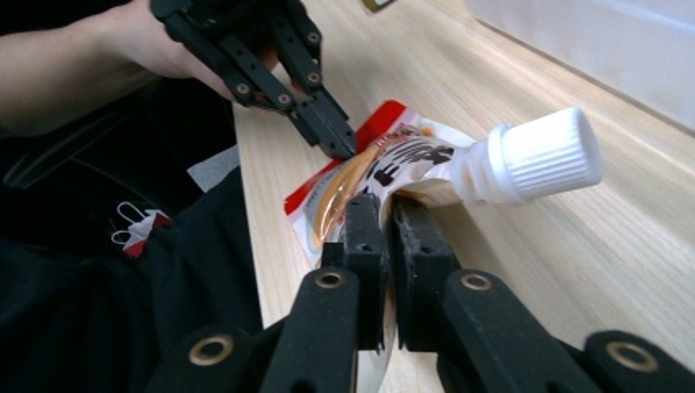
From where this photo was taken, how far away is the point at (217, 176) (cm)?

145.5

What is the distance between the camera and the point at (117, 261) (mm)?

323

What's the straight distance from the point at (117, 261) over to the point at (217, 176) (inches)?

46.7

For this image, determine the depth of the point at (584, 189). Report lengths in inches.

5.4

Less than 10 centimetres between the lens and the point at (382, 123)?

nope

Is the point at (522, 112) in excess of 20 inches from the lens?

nope

